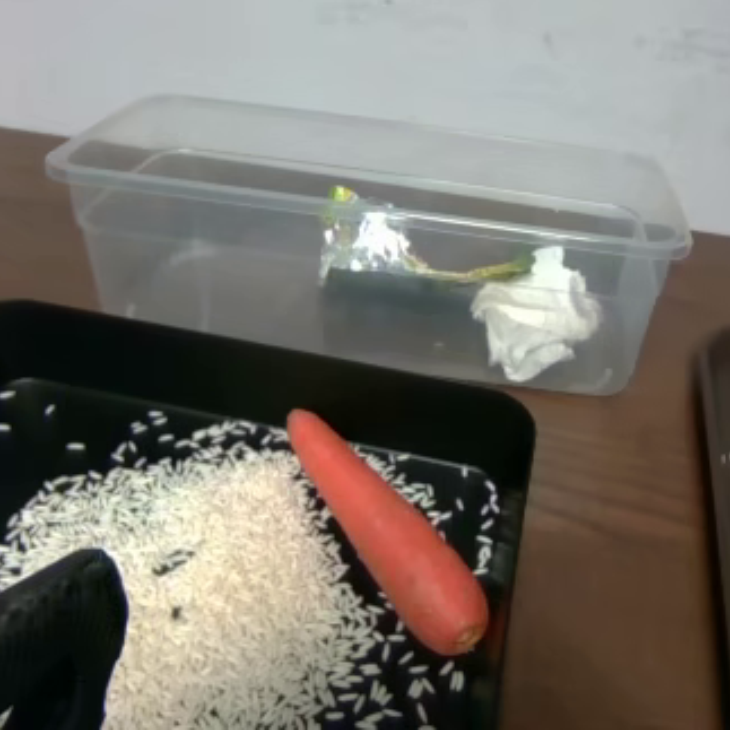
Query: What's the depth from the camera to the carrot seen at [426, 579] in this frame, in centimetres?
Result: 25.9
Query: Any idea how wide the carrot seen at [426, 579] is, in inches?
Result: 1.0
